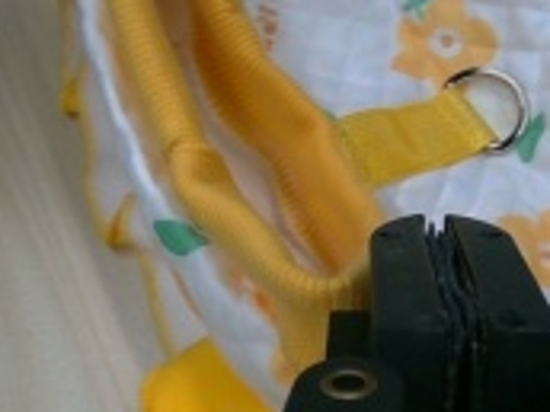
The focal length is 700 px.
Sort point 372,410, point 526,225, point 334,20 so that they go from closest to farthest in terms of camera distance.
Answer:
point 372,410, point 526,225, point 334,20

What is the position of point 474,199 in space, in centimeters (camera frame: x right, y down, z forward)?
(5.1, -0.2, 17.2)

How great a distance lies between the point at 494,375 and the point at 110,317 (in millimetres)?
139

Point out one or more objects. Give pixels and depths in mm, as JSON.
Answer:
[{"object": "hem", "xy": [241, 148], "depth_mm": 174}]

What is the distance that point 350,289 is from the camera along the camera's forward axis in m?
0.09

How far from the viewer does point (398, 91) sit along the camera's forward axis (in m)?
0.19

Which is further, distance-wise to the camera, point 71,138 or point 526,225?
point 71,138

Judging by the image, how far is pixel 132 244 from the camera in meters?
0.20

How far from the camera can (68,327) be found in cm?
19.1

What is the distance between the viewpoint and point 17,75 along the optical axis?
243 millimetres

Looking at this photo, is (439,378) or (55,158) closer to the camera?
(439,378)

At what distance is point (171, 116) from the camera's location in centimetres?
11.0

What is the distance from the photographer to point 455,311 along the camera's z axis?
3.05 inches

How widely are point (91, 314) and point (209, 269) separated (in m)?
0.09

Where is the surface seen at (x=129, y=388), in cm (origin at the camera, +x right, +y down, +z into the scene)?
(-3.5, 4.6, 17.8)

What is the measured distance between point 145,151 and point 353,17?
0.327ft

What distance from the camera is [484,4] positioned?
185mm

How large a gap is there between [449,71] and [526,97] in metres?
0.02
